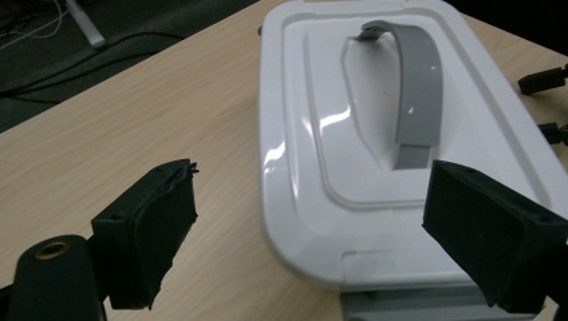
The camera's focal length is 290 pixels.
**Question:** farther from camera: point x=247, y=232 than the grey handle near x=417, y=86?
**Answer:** yes

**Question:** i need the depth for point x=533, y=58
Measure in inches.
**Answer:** About 16.2 inches from the camera.

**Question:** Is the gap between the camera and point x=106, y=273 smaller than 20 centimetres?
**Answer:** yes

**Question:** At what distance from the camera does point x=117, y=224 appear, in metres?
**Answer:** It's roughly 0.061 metres from the lens.

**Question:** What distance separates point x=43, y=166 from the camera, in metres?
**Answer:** Its depth is about 0.337 metres.

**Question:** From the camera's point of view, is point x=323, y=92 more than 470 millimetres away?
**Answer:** no

